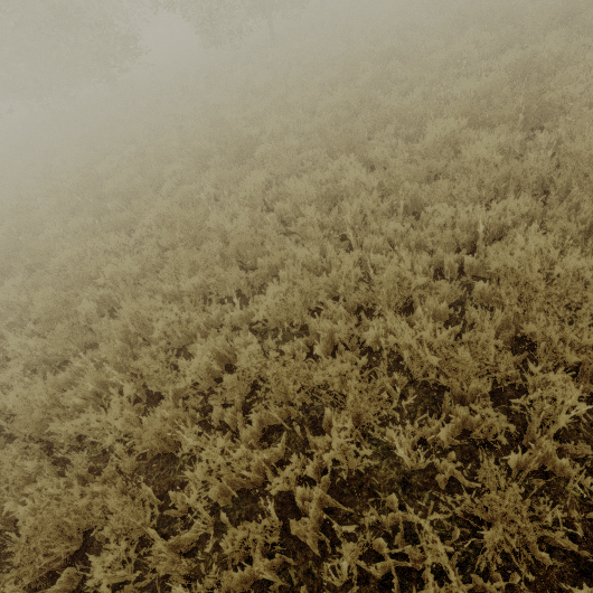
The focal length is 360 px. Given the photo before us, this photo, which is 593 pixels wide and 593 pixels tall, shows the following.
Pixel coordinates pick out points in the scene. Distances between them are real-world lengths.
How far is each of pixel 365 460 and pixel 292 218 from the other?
4.25m

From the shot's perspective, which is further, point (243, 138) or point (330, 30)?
point (330, 30)

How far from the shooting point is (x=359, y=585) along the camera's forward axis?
2430mm

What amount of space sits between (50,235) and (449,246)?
813cm

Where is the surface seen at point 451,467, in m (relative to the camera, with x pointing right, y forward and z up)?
(1.20, 2.70, -1.32)

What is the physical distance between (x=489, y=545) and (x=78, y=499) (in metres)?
3.39

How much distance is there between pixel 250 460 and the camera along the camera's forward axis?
10.4ft

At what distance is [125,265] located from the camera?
5697 mm

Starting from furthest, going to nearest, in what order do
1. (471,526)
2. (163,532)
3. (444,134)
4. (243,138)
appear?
(243,138) > (444,134) > (163,532) > (471,526)

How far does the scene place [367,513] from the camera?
2704mm

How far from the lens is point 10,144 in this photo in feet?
62.6

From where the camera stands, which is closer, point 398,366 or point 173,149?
point 398,366

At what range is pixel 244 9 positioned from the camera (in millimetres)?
15725

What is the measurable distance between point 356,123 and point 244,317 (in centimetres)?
581

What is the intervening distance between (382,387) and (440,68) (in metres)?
9.22

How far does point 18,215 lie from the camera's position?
9.51m

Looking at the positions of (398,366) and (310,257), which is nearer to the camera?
(398,366)

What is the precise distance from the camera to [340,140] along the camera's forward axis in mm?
7656

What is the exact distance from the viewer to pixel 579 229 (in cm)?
406

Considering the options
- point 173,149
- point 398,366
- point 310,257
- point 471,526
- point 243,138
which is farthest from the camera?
point 173,149

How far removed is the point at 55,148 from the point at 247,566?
18740 millimetres

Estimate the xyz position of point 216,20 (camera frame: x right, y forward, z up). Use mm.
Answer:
(-3437, 16123, 11759)

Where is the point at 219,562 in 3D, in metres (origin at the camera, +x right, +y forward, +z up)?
(-0.62, 2.76, -2.16)
